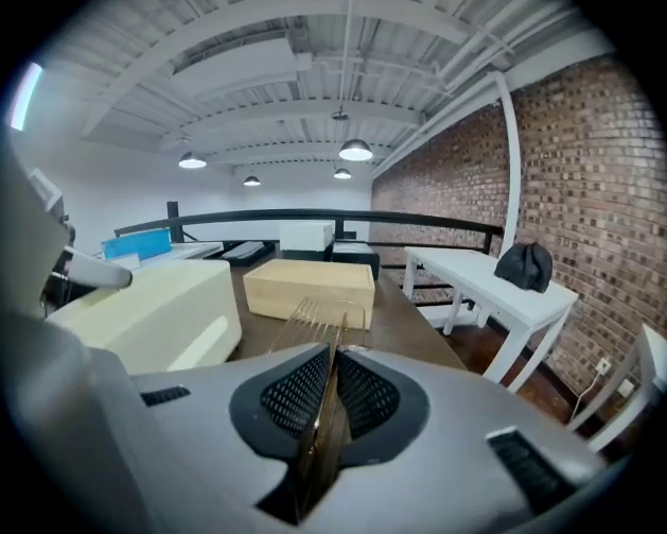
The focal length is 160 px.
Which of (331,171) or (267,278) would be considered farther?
(331,171)

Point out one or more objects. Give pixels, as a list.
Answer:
- thin translucent amber plastic sheet (314,316)

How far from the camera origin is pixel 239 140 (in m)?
3.213

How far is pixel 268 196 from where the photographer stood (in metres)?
5.128

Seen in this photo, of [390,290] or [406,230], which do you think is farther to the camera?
[406,230]

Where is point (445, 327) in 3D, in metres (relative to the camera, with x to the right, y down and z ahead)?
(1.034, 0.559, 1.249)

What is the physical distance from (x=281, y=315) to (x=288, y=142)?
5.074 m

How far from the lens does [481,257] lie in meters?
0.799

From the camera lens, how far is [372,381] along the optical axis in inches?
2.74

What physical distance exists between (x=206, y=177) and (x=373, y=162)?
215.10 inches

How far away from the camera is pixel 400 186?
3.420 m

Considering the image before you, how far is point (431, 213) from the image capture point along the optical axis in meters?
2.395

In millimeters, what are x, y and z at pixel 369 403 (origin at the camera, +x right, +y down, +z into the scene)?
(19, 74, 70)

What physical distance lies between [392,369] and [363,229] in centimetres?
651.3

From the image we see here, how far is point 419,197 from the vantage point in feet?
8.852

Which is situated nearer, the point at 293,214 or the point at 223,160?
the point at 293,214

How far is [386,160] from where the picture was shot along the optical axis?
379.4 cm

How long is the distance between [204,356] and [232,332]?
0.060 meters
